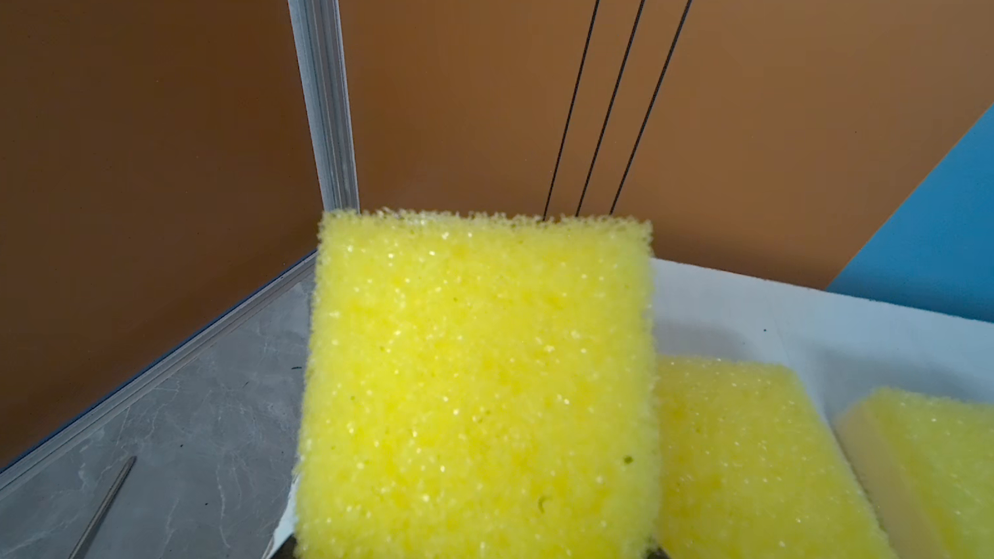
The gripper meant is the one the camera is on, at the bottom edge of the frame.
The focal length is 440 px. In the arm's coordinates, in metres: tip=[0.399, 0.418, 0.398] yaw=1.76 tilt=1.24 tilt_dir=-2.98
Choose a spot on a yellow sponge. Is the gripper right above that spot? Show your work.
Yellow sponge: at (477, 397)
Going straight down, the gripper lands at: (480, 557)
Gap right in the image ≈ -0.004 m
Gap up in the image ≈ 0.014 m
Image right, in the arm's axes = (cos(yaw), sin(yaw)) = (cos(1.76), sin(1.76)) = (-0.188, 0.982)
Image up, in the arm's axes = (-sin(yaw), cos(yaw)) = (-0.982, -0.188)
Move = gap right × image right + gap up × image up = -0.004 × (-0.188, 0.982) + 0.014 × (-0.982, -0.188) = (-0.013, -0.007) m
Goal = tip + move = (0.399, 0.418) + (-0.013, -0.007) = (0.386, 0.411) m
Length of the move = √((-0.013)² + (-0.007)²) = 0.015 m
Lined up (within 0.02 m)? 0.015 < 0.02, so yes
